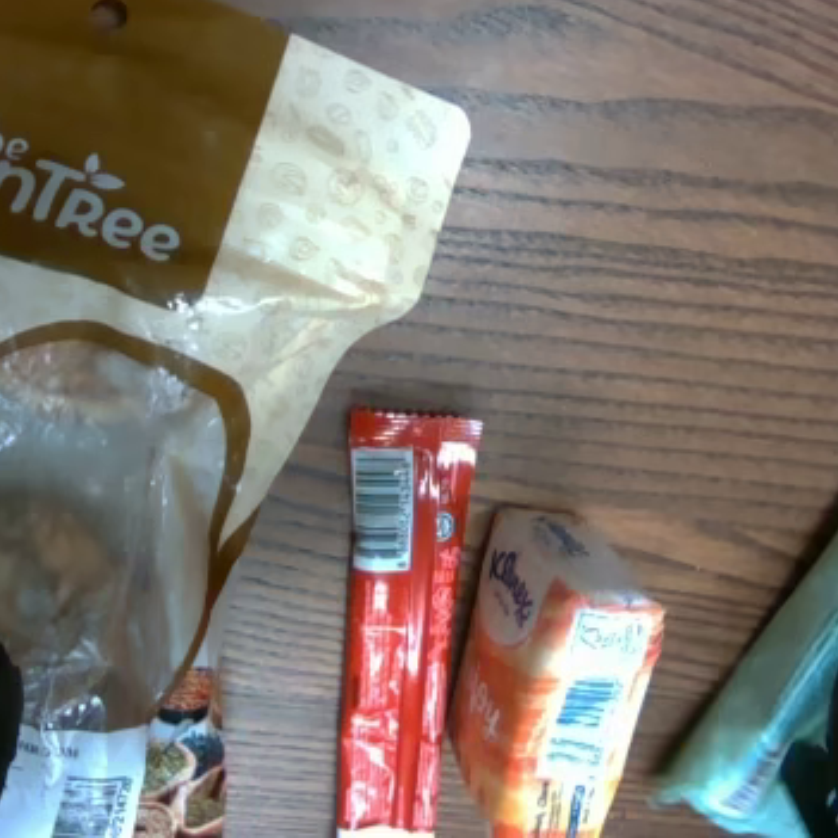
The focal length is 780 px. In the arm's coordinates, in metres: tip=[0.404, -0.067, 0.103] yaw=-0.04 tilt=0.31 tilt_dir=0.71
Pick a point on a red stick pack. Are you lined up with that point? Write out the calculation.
Red stick pack: at (409, 452)
Spot straight below the gripper: (312, 440)
Gap right in the picture: about 0.023 m
Gap up in the picture: about -0.002 m
Picture right, in the arm's axes = (cos(yaw), sin(yaw)) = (cos(-0.04), sin(-0.04)) = (0.999, -0.040)
Picture up, in the arm's axes = (-sin(yaw), cos(yaw)) = (0.040, 0.999)
Move = gap right * picture right + gap up * picture up = 0.023 * (0.999, -0.040) + (-0.002) * (0.040, 0.999) = (0.023, -0.003) m
New position = tip + move = (0.404, -0.067) + (0.023, -0.003) = (0.427, -0.070) m
Length of the move = sqrt(0.023^2 + (-0.003)^2) = 0.023 m
Lined up (within 0.02 m)? 0.023 >= 0.02, so no
